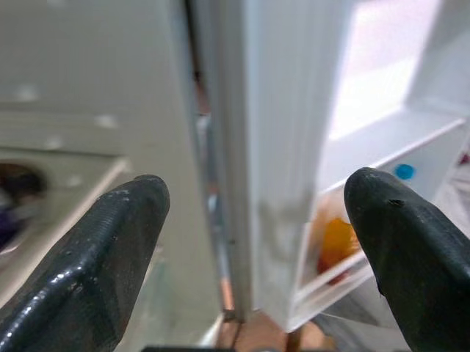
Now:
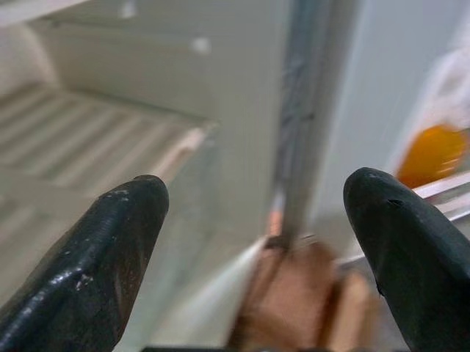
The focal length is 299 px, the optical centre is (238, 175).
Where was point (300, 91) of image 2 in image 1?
[221, 226]
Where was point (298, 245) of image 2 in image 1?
[250, 318]
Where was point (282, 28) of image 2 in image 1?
[196, 194]
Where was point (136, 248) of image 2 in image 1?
on the gripper
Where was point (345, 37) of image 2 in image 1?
[244, 197]
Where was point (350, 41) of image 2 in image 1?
[249, 199]
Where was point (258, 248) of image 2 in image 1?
[217, 326]
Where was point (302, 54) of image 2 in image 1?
[216, 206]
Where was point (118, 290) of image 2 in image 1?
on the gripper
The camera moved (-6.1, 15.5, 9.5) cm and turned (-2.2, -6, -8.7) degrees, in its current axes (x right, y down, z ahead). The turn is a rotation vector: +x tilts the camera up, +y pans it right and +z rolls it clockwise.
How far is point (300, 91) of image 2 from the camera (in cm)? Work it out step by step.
In image 1: (221, 226)
Lens distortion: small
Without the rotation = (221, 226) rotated by (2.2, 6, 8.7) degrees = (246, 213)
Parallax in y = 213 - 91 = 122 px
Pixels from centre = 213 - 175 = 38 px
Depth = (focal length · move down - pixels from centre · move ahead) / parallax = (299 · 15.5 - 38 · 9.5) / 122 = (4634.5 - 361) / 122 = 4273.5 / 122 = 35.0 cm
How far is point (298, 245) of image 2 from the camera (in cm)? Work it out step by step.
In image 1: (250, 318)
Lens distortion: small
Without the rotation = (250, 318) rotated by (2.2, 6, 8.7) degrees = (260, 307)
Parallax in y = 307 - 245 = 62 px
Pixels from centre = 307 - 175 = 132 px
Depth = (focal length · move down - pixels from centre · move ahead) / parallax = (299 · 15.5 - 132 · 9.5) / 62 = (4634.5 - 1254) / 62 = 3380.5 / 62 = 54.5 cm
